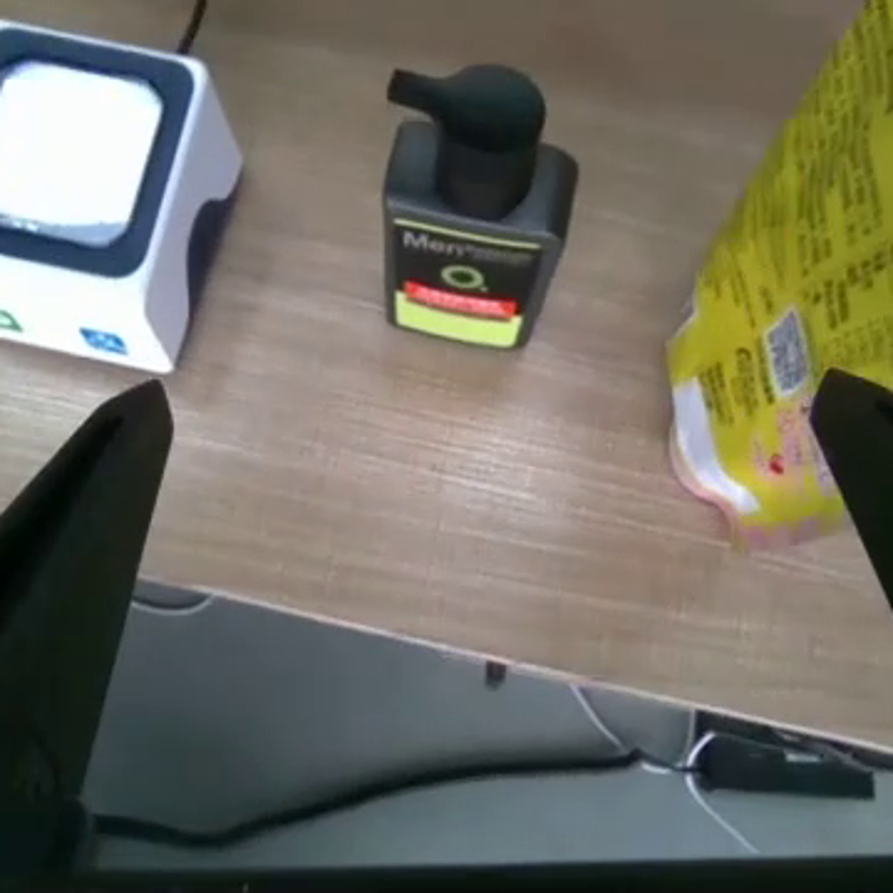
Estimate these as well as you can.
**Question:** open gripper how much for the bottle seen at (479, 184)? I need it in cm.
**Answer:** about 6.3 cm

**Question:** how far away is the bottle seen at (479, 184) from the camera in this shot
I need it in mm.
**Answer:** about 258 mm

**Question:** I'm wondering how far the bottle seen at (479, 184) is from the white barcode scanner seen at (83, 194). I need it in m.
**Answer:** about 0.153 m

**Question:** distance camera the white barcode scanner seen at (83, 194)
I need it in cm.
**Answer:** about 30.3 cm

